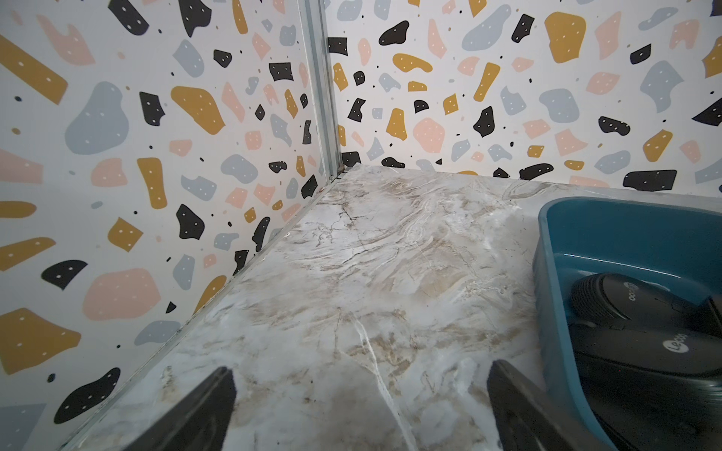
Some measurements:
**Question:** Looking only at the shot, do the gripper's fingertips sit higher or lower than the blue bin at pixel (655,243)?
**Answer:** Lower

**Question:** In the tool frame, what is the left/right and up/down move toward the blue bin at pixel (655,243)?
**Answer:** Right: 275 mm, then down: 22 mm

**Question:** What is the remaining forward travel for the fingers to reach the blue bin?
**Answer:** Approx. 141 mm

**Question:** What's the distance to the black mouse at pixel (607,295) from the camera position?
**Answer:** Approx. 202 mm

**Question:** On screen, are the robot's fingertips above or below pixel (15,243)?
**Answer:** Below

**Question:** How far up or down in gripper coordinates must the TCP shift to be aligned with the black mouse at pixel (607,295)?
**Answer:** Down: 43 mm

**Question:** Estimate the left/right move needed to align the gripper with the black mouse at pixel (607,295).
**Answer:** Right: 201 mm

